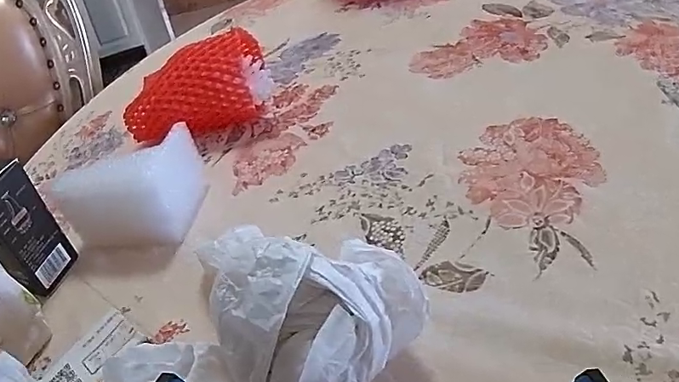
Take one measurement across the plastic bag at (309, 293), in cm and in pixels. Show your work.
Physical size: about 7.5 cm
Edge pixels: (228, 375), (362, 241)
Size in the image = sqrt((362 - 228)^2 + (375 - 241)^2) = 190 px
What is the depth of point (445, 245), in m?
0.270
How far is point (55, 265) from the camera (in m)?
0.292
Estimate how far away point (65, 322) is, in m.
0.270
